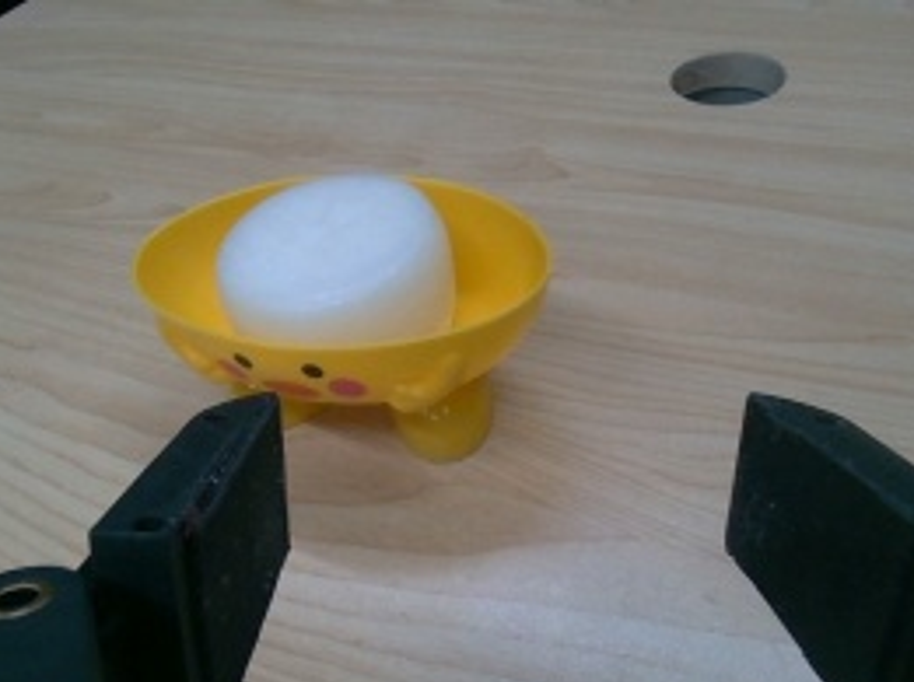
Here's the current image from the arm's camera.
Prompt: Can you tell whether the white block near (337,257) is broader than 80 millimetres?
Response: No.

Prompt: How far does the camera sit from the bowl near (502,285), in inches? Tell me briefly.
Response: Seen from the camera, the bowl near (502,285) lies at a depth of 8.6 inches.

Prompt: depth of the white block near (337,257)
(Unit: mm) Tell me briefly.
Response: From the viewpoint of this photo, the white block near (337,257) is 197 millimetres away.

